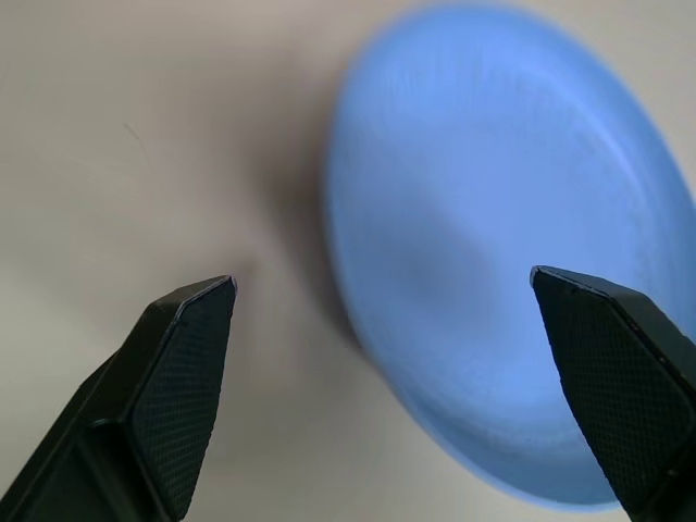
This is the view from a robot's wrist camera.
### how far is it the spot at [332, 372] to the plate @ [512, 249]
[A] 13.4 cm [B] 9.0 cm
[B] 9.0 cm

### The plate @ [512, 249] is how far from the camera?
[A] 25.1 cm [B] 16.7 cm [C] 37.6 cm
[B] 16.7 cm

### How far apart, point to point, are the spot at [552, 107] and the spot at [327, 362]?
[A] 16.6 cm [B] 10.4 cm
[A] 16.6 cm

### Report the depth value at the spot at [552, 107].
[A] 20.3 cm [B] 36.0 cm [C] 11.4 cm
[A] 20.3 cm

